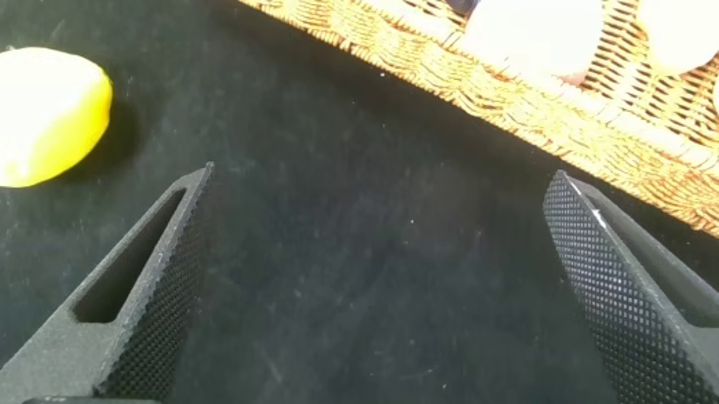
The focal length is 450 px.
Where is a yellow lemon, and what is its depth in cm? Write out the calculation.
Pixel: (22, 116)
Endpoints: (22, 48), (22, 186)
Span in the image = 186 - 48 = 138 px
True span ≈ 7.5 cm
Depth = focal length · true span / span in the image = 450 · 7.5 / 138 = 24.5 cm
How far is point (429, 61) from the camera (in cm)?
23.0
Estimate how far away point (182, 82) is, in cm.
27.5
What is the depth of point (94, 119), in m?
0.244
